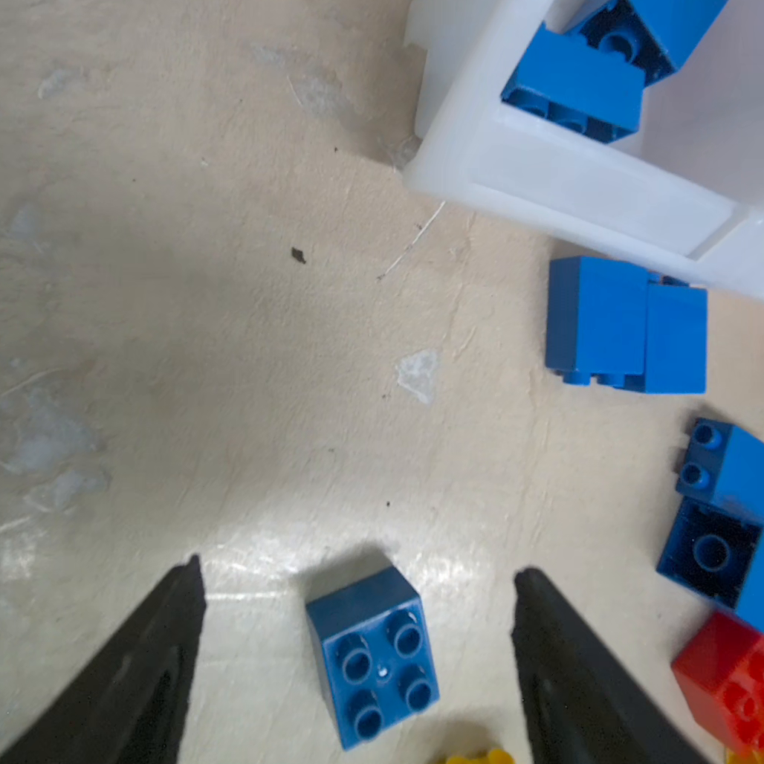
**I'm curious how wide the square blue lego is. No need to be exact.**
3 cm

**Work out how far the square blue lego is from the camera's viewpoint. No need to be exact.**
14 cm

